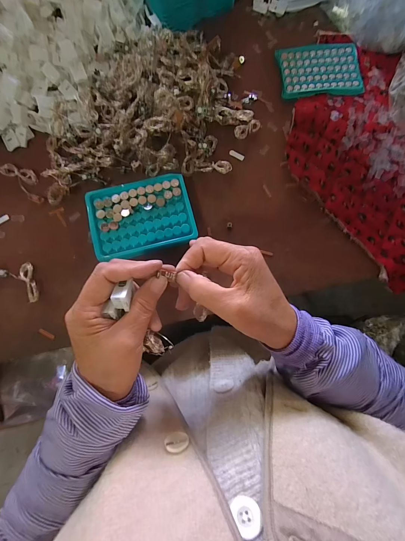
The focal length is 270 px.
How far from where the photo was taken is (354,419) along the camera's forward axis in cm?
26.2

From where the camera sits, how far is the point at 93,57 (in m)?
0.410

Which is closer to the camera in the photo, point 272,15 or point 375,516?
point 375,516

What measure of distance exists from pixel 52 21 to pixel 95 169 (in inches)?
9.71

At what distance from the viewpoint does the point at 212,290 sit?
228 mm

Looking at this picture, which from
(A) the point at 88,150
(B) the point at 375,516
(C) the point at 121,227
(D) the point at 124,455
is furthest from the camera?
(A) the point at 88,150

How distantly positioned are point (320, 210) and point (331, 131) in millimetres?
126

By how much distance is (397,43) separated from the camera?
0.413 meters

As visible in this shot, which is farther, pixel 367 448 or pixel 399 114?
pixel 399 114

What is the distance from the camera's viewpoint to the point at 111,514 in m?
0.193

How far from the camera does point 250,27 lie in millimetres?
444

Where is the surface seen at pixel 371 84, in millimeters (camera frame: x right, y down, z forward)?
(269, -295, 421)

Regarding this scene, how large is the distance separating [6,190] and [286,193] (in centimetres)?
40.8

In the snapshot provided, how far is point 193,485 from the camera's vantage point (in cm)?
20.7

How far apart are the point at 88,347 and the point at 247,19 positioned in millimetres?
564

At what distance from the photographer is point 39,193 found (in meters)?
0.381

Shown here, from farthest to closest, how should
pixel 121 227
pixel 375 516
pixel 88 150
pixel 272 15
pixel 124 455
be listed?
pixel 272 15
pixel 88 150
pixel 121 227
pixel 124 455
pixel 375 516

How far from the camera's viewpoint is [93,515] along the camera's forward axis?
197 mm

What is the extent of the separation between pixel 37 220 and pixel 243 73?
1.292ft

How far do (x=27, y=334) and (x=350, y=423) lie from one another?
39.5 cm

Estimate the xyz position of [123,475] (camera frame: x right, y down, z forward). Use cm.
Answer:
(-6.5, 16.9, 21.9)

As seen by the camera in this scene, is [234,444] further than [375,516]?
Yes

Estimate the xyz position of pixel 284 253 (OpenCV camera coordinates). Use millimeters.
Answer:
(118, -25, 383)
